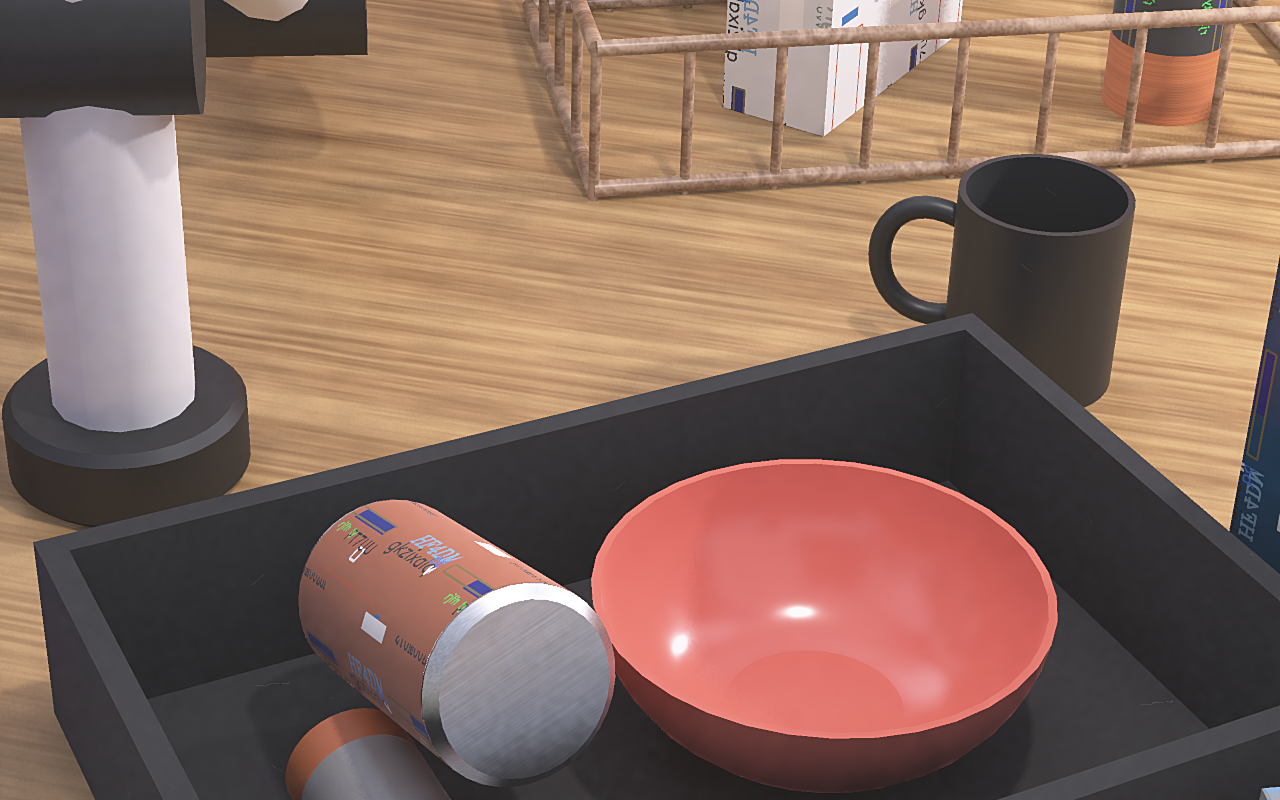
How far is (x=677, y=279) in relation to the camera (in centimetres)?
118.6

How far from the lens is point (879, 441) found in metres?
1.015

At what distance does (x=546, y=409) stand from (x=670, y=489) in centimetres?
16.5

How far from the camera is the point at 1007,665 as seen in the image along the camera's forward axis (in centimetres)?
89.9

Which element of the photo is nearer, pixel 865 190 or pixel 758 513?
pixel 758 513

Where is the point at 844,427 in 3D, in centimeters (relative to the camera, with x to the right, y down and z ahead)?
(8.0, 1.1, 100.3)

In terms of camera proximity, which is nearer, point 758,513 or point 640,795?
point 640,795

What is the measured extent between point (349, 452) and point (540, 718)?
0.287 metres

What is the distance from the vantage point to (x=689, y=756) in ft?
2.932

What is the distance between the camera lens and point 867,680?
0.926 m

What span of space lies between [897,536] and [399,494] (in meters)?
0.186

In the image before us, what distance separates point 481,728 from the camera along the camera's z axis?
78.5cm

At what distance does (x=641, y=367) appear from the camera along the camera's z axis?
1119mm

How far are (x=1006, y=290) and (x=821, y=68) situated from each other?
267 millimetres

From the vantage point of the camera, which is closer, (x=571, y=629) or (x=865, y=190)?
(x=571, y=629)

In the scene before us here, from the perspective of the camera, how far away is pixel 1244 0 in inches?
57.44

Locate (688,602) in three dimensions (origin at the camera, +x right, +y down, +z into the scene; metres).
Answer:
(0.018, 0.075, 0.938)

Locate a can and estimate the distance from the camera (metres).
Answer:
[457,642], 0.776 metres

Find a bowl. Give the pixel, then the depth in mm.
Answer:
[823,621], 950 mm
